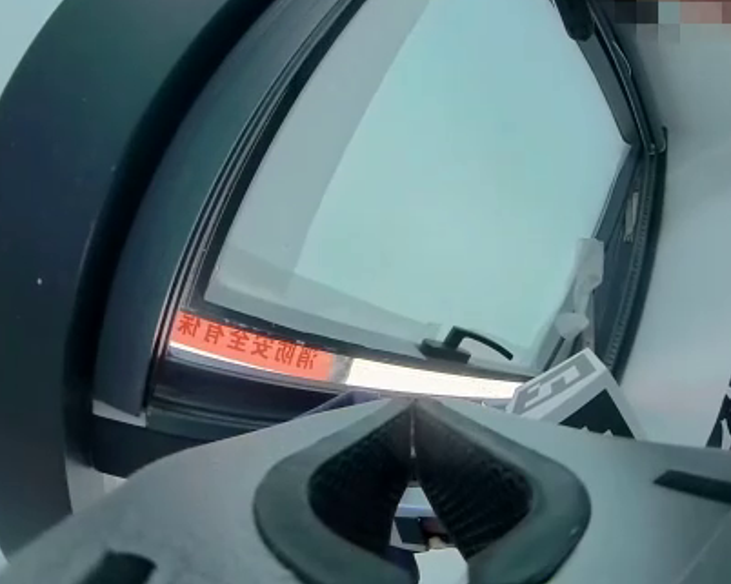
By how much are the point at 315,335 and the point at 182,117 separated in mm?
277

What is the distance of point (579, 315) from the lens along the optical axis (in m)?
0.581

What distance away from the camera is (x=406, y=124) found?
1.093 feet

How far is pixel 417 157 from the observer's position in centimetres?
35.7

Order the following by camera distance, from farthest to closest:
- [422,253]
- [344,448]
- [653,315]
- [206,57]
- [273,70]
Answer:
[653,315] > [422,253] > [273,70] > [206,57] > [344,448]

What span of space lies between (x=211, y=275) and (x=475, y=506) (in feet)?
0.974

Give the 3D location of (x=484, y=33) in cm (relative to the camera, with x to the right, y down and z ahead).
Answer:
(17.8, -41.9, 30.5)

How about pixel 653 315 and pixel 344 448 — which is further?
pixel 653 315

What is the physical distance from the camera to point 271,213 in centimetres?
31.9

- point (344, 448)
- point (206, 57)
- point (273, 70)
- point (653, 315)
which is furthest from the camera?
point (653, 315)

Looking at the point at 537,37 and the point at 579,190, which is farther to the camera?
the point at 579,190

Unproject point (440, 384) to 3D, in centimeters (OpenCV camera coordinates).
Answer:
(13.7, 17.7, 49.2)

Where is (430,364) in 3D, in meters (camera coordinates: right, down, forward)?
(0.107, 0.125, 0.452)

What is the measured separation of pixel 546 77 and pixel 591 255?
460 mm

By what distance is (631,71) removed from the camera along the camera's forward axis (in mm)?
316

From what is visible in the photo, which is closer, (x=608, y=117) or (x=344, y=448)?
(x=344, y=448)

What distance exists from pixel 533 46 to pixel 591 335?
693mm

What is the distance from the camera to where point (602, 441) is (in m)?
0.057

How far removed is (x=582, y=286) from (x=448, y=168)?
1.677 feet

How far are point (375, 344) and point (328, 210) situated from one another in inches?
7.89

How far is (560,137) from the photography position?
43.5cm

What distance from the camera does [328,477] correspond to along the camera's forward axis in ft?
0.223

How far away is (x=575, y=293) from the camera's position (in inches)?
23.44
